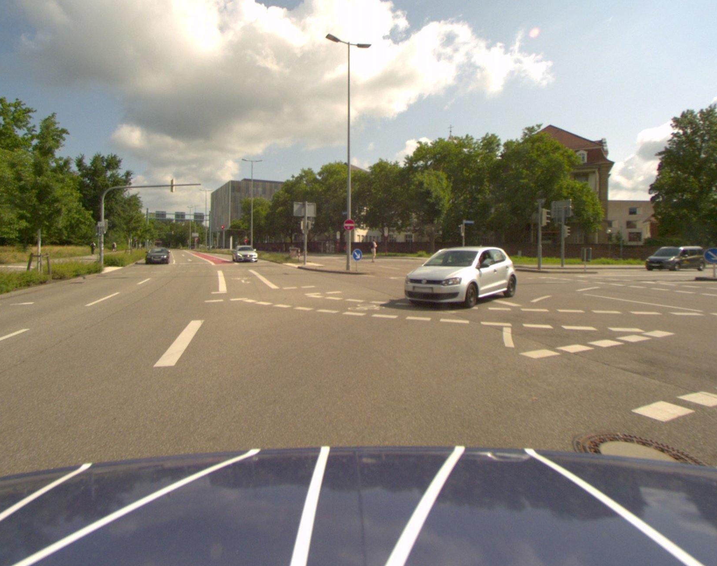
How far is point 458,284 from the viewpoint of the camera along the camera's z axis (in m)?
9.88

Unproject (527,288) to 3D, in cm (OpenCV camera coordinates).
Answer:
(583, 14, 1455)

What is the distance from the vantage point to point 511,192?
184ft

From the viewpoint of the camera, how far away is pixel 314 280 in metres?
17.7

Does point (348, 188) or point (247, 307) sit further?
point (348, 188)

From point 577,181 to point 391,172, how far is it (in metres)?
27.8

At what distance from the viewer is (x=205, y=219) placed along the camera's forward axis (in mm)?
70787

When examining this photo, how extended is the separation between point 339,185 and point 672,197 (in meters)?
59.9

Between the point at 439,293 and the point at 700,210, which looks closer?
the point at 439,293

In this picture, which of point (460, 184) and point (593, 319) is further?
point (460, 184)

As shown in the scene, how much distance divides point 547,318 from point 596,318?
40.1 inches

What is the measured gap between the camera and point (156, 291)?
14.1 meters

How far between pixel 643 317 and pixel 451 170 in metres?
51.7

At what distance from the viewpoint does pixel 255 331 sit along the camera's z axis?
7.60 m

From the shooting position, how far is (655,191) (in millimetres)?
83271

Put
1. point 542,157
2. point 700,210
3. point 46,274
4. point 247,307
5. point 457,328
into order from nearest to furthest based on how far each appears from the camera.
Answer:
point 457,328
point 247,307
point 46,274
point 542,157
point 700,210

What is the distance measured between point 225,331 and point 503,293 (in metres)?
7.30

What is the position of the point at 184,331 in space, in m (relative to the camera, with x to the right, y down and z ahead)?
(-3.42, 0.93, 7.59)

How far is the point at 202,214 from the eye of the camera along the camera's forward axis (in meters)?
70.4

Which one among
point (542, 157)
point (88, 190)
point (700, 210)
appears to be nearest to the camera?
point (542, 157)

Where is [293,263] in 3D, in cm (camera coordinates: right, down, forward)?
(-529, -158, 3112)

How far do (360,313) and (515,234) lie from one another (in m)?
58.0

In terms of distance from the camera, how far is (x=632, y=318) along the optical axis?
30.6ft
